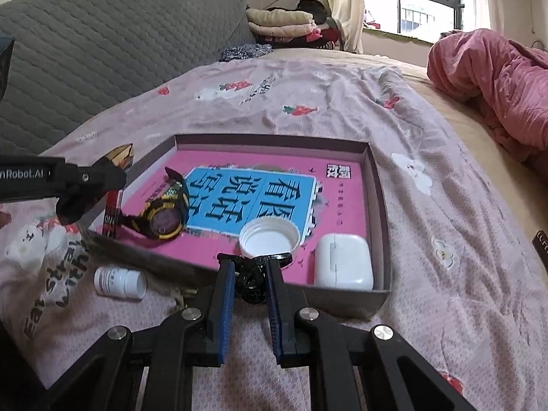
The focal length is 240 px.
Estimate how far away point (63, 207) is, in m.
0.14
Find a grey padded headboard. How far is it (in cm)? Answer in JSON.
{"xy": [95, 45], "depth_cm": 58.2}
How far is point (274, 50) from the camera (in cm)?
151.1
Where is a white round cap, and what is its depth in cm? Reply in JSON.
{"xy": [265, 235], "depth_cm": 21.5}
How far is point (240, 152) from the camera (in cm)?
36.1
